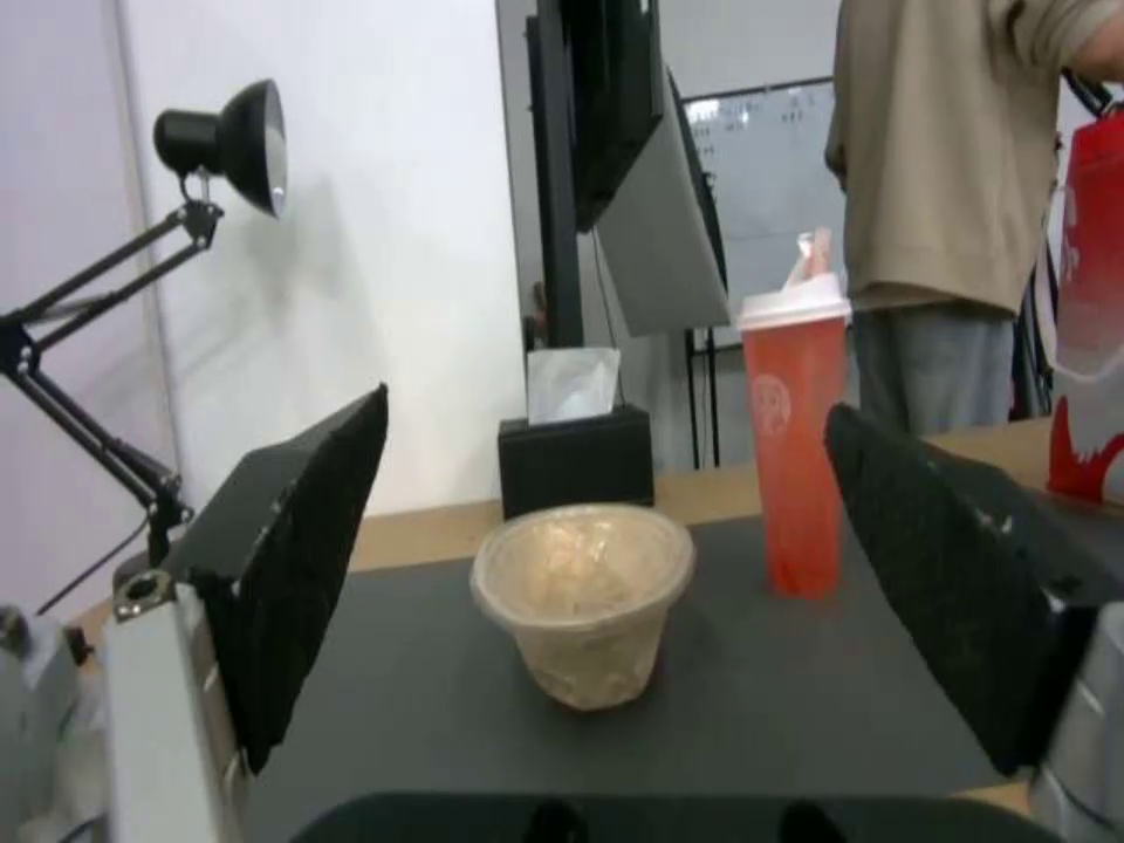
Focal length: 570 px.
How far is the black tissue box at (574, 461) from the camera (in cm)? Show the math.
Real size ≈ 19.3 cm
Edges: (500, 468), (651, 454)
Size in the image = √((651 − 500)² + (468 − 454)²) = 152 px
Depth = focal length × real size / size in the image = 570 × 19.3 / 152 = 72.4 cm
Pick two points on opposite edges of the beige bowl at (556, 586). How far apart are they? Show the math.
Real size ≈ 13.6 cm
Edges: (478, 555), (661, 628)
Size in the image = √((661 − 478)² + (628 − 555)²) = 197 px
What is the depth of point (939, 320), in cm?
112.9
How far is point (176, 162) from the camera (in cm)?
67.1
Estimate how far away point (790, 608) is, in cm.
44.9
